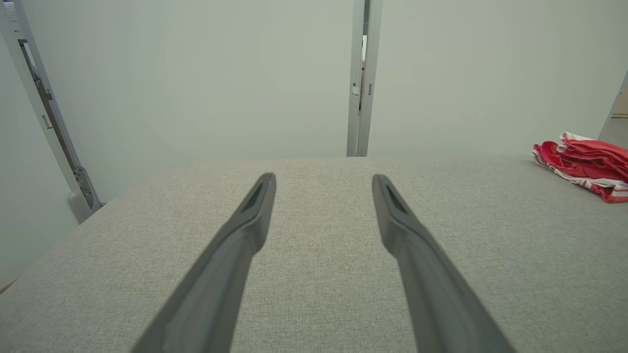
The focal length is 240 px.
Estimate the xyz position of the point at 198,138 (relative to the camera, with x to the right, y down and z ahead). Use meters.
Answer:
(-0.409, -0.104, 0.840)

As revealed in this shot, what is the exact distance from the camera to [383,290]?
24.2cm

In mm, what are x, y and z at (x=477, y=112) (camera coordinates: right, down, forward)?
(577, -199, 833)

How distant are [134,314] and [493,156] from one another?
2.343 feet

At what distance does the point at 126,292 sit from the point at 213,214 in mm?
138

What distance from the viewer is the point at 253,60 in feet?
2.420

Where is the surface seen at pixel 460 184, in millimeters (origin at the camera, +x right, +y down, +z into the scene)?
(261, 29, 423)

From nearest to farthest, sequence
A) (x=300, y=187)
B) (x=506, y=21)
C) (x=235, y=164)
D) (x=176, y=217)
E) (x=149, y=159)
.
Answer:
(x=176, y=217)
(x=300, y=187)
(x=235, y=164)
(x=506, y=21)
(x=149, y=159)

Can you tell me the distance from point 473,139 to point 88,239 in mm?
1089

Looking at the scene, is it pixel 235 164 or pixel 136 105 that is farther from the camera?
pixel 136 105

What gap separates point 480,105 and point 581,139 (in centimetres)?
39.9

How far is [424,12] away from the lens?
69.5cm

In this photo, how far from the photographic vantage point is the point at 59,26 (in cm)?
66.5

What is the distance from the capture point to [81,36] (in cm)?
68.1

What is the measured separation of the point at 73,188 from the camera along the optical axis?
2.191 feet

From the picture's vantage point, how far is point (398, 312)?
22.5 centimetres

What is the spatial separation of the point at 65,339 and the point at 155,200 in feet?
0.754

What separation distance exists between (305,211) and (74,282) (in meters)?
0.284

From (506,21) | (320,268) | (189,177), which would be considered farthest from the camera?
(506,21)

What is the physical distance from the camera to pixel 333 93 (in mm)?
791

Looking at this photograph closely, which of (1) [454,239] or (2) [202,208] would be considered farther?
(2) [202,208]

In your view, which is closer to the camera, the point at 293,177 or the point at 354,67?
the point at 293,177

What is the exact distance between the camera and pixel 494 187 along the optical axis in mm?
412
